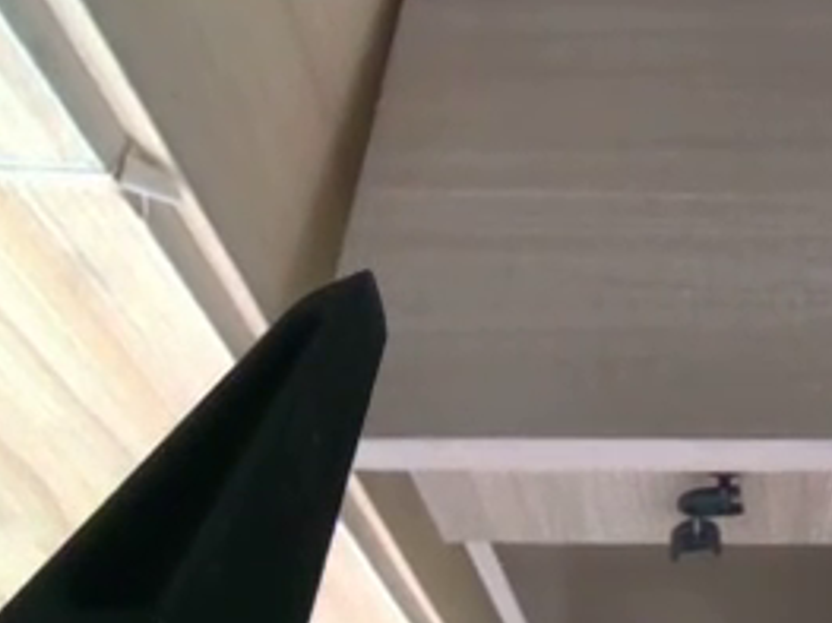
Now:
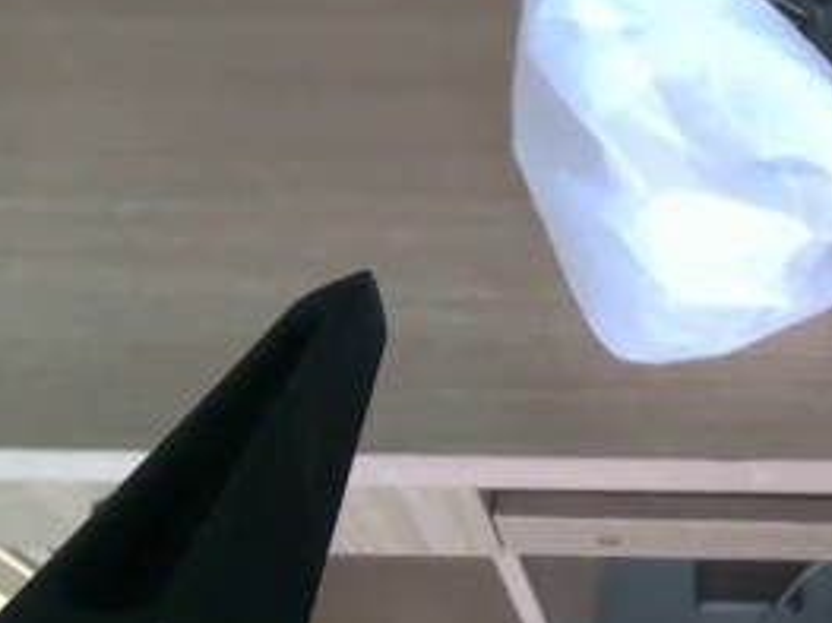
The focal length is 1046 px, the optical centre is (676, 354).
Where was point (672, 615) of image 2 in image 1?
out of view
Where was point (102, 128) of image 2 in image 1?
[616, 119]
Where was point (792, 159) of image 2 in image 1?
out of view
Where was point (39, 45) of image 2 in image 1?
[519, 38]
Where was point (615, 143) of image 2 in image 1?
out of view
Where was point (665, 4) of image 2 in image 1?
out of view
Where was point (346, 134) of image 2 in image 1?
out of view
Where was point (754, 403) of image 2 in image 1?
out of view
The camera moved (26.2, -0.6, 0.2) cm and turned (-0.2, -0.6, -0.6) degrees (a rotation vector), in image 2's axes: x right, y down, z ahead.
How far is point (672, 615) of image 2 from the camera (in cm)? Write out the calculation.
Same point in image 1: out of view, so can't triangulate
Depth by eye: about 110.0 cm
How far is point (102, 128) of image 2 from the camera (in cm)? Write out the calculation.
Same point in image 1: (616, 119)
Lens distortion: small
Without the rotation = (616, 119) rotated by (0.2, 0.6, 0.6) degrees = (629, 115)
Shift in x = 629 - 102 = 527 px
Pixels from centre = 629 - 676 = -47 px
Depth = (focal length * move right - pixels from centre * move ahead) / shift = (1046 * 26.2 - (-47) * 0.2) / 527 = (27405.2 - (-9.4)) / 527 = 27414.6 / 527 = 52.0 cm
